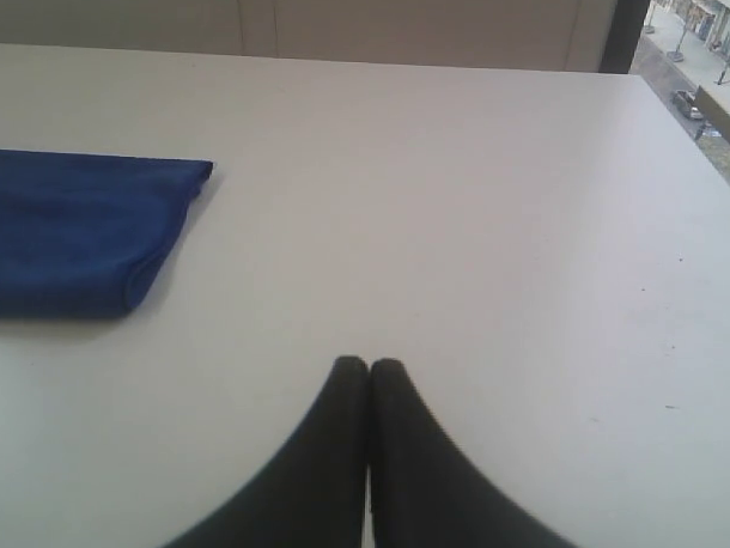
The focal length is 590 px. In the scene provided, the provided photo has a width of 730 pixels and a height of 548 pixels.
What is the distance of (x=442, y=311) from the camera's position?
1.182 ft

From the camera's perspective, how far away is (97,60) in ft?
2.240

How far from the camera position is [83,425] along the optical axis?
0.296 metres

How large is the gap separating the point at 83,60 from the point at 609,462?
26.97 inches

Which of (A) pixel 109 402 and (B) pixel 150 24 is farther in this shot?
(B) pixel 150 24

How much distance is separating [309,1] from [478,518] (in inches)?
38.26

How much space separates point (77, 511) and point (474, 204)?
323 mm

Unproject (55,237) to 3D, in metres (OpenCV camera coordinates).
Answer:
(-0.205, -0.024, 0.395)

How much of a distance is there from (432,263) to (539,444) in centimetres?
14.4

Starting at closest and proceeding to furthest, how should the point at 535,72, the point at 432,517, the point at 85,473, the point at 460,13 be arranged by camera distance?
1. the point at 432,517
2. the point at 85,473
3. the point at 535,72
4. the point at 460,13

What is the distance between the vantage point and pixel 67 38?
95.4 centimetres

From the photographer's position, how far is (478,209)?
0.447 metres

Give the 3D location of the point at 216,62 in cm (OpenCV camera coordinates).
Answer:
(-17.3, -24.6, 67.9)

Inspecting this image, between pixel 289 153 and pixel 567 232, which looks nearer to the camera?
pixel 567 232

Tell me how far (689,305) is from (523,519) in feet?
1.134

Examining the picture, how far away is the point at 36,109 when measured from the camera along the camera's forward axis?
57.6 cm

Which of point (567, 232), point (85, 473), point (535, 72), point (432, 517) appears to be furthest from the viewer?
point (535, 72)

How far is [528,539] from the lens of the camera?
6.4 cm

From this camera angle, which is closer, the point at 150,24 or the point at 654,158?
the point at 654,158

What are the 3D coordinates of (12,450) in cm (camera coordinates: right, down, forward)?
(-16.6, 8.3, 28.5)

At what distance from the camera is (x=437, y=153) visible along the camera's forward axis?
1.690 feet

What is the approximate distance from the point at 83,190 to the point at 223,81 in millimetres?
254

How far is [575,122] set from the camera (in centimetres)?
56.6
